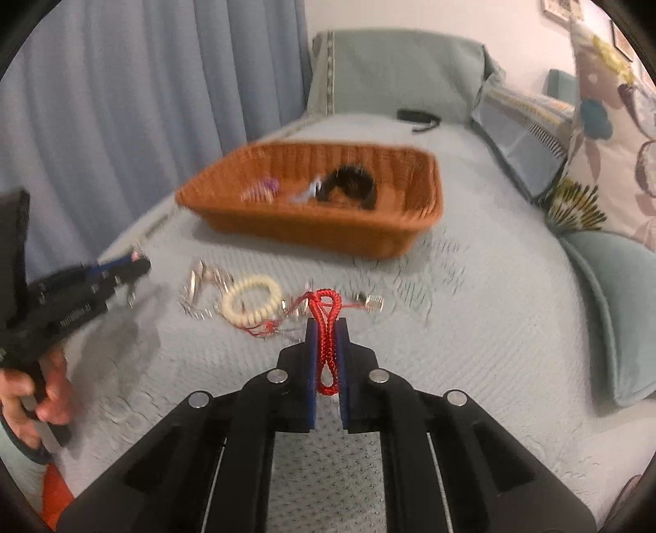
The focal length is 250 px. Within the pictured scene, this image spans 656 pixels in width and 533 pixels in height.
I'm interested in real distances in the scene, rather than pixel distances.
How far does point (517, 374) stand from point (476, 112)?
102.1cm

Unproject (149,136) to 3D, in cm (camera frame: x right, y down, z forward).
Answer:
(-42.2, -31.1, 43.4)

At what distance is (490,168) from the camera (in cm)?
44.6

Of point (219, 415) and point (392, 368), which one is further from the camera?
point (392, 368)

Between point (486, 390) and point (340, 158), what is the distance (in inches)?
12.76

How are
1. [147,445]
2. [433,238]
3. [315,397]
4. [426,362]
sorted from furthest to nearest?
[433,238]
[426,362]
[315,397]
[147,445]

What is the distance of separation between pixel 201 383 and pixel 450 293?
218 mm

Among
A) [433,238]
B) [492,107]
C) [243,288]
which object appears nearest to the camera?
[243,288]

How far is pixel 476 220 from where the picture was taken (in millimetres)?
286

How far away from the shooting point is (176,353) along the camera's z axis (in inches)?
7.01

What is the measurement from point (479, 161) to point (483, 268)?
1.301 feet

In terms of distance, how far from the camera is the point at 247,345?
18.3cm

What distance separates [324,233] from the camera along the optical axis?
22.5 centimetres

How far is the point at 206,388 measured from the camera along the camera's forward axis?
0.514 feet

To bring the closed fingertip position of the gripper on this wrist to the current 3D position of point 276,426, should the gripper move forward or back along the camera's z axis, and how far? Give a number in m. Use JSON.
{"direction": "back", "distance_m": 0.065}

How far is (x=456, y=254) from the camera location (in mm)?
240

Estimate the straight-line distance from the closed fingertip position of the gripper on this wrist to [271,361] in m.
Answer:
0.067

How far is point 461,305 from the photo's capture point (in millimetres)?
193

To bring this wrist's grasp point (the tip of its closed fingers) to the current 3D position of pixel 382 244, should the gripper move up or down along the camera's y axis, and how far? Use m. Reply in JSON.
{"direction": "up", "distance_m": 0.056}

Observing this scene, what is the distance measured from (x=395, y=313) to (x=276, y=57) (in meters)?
1.111

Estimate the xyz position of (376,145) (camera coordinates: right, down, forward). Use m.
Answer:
(0.068, -0.164, 0.311)

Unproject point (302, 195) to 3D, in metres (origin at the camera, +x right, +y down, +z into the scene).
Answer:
(-0.028, -0.083, 0.287)

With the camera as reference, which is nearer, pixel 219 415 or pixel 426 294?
pixel 219 415

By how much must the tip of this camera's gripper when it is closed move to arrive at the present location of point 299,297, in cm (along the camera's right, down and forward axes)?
(-2.4, -1.1, 8.4)

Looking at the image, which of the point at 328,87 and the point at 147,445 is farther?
the point at 328,87

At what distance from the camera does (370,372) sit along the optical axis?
8.2 cm

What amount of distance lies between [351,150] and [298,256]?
0.584ft
